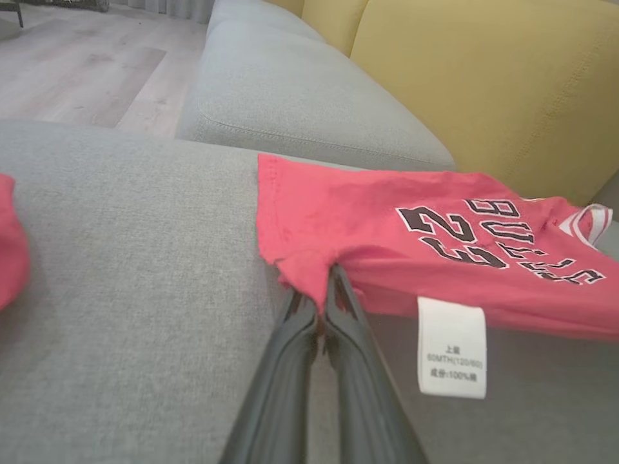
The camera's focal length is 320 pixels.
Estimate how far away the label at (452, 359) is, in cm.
11.0
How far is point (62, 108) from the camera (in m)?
1.061
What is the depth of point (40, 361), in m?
0.141
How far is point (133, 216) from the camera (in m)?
0.226
